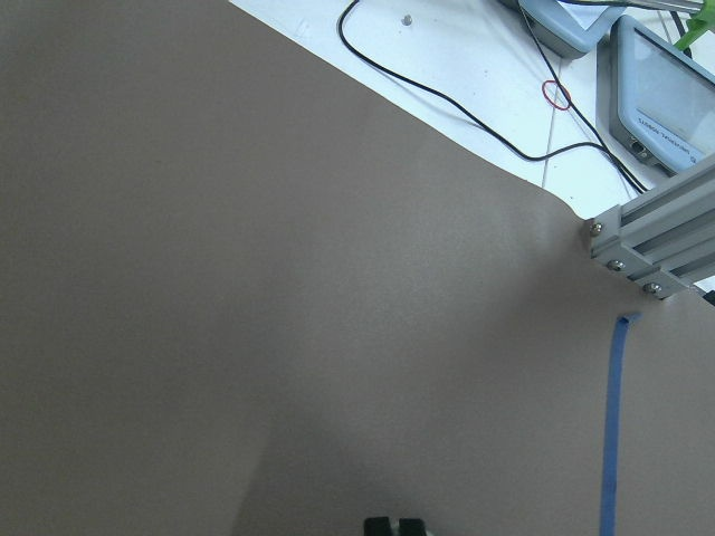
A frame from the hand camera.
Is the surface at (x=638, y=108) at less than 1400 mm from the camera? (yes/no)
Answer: yes
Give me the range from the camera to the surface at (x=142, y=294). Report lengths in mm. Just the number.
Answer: 211
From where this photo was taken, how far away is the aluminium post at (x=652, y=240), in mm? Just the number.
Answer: 312
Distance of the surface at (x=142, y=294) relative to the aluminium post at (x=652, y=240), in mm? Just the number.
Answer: 285
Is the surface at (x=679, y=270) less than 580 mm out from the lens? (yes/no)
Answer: yes
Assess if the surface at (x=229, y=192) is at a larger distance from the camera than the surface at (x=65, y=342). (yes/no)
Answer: yes
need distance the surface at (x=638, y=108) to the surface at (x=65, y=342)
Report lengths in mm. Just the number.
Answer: 642
